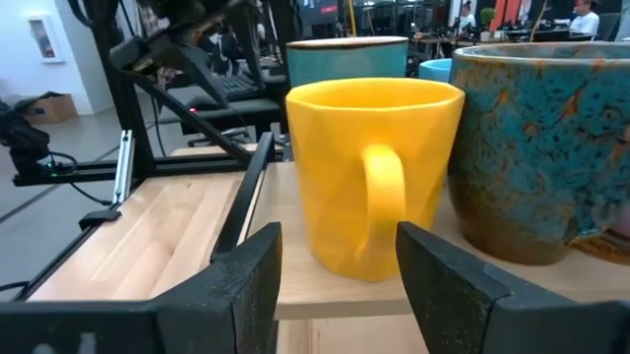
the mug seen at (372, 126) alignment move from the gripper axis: 1.5 cm to the right, 2.9 cm up.
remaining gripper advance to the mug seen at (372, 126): 3.8 cm.
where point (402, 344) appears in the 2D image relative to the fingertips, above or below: Below.
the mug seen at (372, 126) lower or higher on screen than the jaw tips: Higher.
